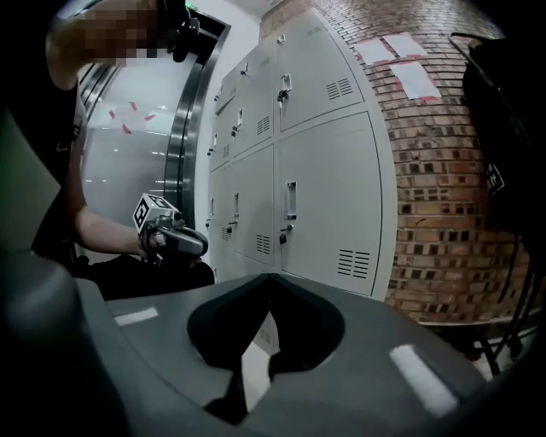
Question: What depth would a depth sensor at the camera report for point <238, 211>, in m? Format: JSON
Answer: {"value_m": 0.559}

Question: closer to camera: point <252, 195> or point <304, 250>? Format: JSON
Answer: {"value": "point <304, 250>"}

Question: Is point <300, 189> more distant from the camera than 0.6m? Format: JSON
Answer: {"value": false}

Question: Tell me how far into the scene point <287, 132> sits, measured from the camera. (in m) Format: JSON
Answer: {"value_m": 0.375}

